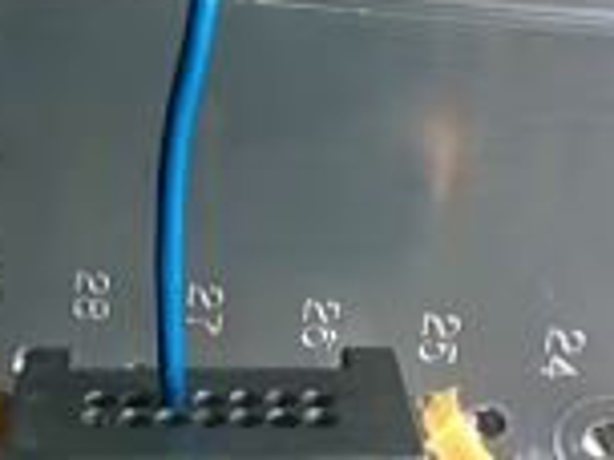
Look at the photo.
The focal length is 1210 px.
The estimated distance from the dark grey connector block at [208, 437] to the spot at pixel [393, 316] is 3.7 inches.
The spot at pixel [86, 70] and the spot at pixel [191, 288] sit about 1.6 inches from each other.
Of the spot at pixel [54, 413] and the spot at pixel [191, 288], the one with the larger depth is the spot at pixel [191, 288].
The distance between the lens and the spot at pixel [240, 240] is 8.0 inches.
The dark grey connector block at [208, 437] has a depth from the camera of 4.5 inches.
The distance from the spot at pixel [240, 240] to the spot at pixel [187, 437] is 3.6 inches.
